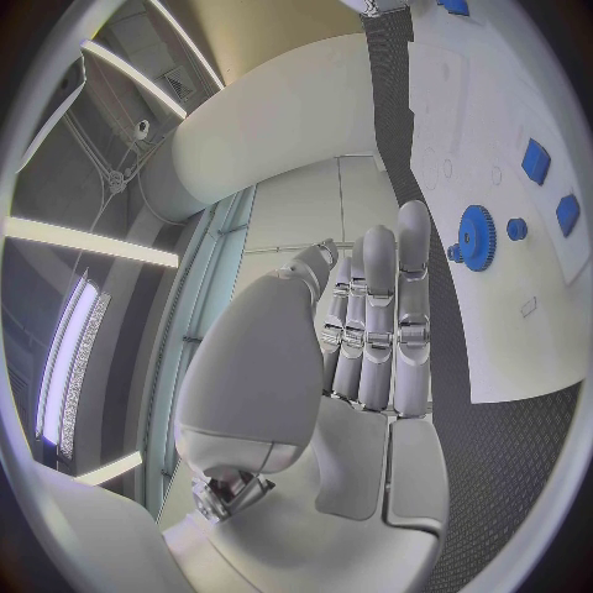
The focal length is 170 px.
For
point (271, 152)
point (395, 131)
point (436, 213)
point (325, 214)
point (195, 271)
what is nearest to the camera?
point (436, 213)

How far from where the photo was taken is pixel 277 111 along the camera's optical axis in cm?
77.5

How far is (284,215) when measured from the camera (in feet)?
4.861

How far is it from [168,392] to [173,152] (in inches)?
72.54

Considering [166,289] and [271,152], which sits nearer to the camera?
[271,152]

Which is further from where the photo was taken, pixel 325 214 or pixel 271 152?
pixel 325 214

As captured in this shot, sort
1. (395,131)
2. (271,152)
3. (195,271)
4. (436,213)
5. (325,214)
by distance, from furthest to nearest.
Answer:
1. (195,271)
2. (325,214)
3. (271,152)
4. (395,131)
5. (436,213)

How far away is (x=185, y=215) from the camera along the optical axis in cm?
161.3

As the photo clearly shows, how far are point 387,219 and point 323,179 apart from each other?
26.00 inches

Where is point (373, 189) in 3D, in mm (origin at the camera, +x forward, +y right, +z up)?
(1179, 600, 705)

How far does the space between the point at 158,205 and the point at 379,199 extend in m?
2.267

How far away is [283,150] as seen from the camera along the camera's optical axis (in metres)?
0.978

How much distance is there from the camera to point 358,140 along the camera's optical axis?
834mm

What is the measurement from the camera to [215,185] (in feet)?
4.182

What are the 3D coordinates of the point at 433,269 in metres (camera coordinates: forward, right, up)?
(0.248, 0.242, 0.042)

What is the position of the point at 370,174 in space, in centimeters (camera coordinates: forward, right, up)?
(121.6, 60.0, 84.3)

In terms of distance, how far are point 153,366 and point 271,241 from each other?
1492 millimetres

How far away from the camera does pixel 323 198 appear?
1348mm

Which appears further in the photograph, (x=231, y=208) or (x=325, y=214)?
(x=231, y=208)

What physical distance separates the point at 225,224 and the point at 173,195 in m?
0.834

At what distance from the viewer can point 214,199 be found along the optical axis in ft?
4.651

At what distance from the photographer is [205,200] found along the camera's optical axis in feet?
4.741

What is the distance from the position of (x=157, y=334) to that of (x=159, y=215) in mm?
1160
